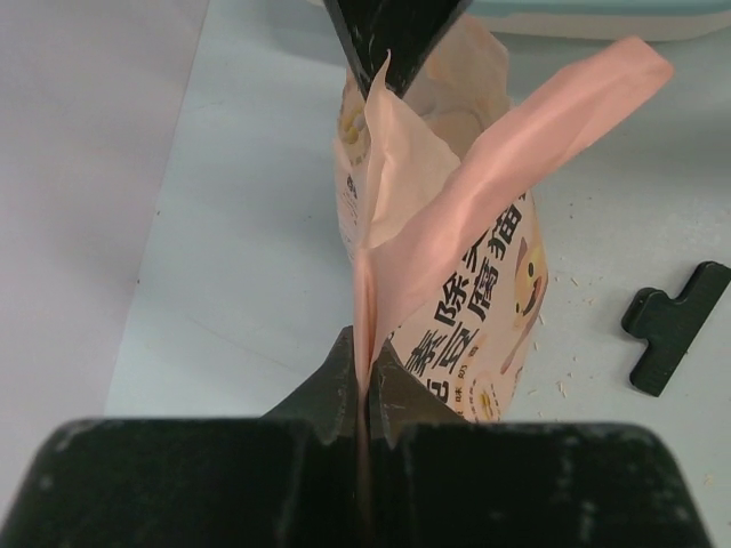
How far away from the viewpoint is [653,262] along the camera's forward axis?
0.323 meters

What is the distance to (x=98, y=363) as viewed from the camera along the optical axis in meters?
0.561

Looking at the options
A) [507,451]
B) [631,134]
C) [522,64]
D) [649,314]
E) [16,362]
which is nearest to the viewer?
[507,451]

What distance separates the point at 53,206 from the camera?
1.507ft

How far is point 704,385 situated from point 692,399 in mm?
12

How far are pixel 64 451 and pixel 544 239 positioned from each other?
1.200 ft

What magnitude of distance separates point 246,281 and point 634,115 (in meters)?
0.392

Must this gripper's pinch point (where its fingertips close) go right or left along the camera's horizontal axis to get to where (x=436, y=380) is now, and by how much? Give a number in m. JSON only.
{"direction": "right", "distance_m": 0.031}

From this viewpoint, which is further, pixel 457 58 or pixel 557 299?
pixel 557 299

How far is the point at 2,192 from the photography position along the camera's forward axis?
0.419 meters

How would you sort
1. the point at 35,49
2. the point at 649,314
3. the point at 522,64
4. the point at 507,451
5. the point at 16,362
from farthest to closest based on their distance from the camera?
the point at 16,362
the point at 35,49
the point at 522,64
the point at 649,314
the point at 507,451

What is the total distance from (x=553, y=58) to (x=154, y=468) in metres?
0.413

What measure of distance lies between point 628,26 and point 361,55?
23.6cm

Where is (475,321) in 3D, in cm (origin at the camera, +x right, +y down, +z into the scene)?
(4.9, 2.0, 20.7)

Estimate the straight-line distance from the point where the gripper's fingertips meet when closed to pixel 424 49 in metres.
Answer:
0.097

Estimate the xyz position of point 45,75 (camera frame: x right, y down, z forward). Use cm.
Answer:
(-30.8, -19.1, 41.9)

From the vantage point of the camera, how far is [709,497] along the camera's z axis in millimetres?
302

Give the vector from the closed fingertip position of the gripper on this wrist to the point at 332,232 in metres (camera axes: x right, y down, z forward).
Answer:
(-0.034, -0.063, 0.295)

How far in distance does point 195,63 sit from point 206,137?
0.324 ft

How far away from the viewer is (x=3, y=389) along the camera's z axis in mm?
474

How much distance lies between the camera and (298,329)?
0.459 metres

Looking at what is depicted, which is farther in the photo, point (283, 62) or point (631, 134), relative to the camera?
point (283, 62)

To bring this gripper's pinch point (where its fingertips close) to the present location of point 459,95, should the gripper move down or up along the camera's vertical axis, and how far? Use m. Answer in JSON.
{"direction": "up", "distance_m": 0.092}

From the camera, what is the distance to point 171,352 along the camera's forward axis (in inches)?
21.20

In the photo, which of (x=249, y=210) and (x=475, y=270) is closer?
(x=475, y=270)

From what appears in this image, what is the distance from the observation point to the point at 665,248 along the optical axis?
0.321 meters

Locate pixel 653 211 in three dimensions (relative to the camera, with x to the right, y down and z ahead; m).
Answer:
(0.209, -0.048, 0.325)
